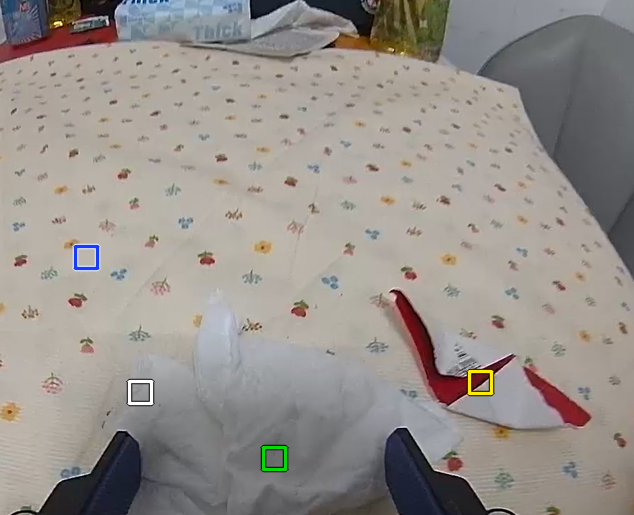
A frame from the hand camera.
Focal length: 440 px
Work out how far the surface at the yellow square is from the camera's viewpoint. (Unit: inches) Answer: Its depth is about 5.7 in.
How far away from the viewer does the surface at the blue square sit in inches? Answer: Depth: 6.8 in.
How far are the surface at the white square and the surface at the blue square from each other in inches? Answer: Estimated: 3.3 in.
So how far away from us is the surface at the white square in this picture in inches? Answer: Maybe 4.7 in.
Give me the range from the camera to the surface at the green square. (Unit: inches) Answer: The surface at the green square sits about 4.3 in away.
